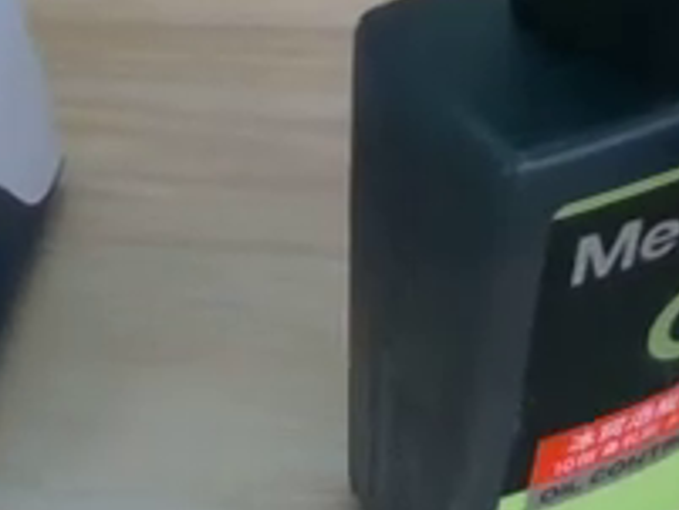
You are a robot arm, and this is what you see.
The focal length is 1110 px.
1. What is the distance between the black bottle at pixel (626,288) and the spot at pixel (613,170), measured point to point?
1.9 centimetres
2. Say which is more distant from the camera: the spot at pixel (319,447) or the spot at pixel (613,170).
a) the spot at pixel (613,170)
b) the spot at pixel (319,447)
b)
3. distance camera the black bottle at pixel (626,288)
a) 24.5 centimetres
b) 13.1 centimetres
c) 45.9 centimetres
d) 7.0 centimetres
b)
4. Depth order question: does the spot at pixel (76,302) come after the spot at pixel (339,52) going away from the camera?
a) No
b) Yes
a)
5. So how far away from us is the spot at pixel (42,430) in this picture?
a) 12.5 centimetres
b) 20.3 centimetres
b)
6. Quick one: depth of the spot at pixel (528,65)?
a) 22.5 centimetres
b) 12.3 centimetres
b)
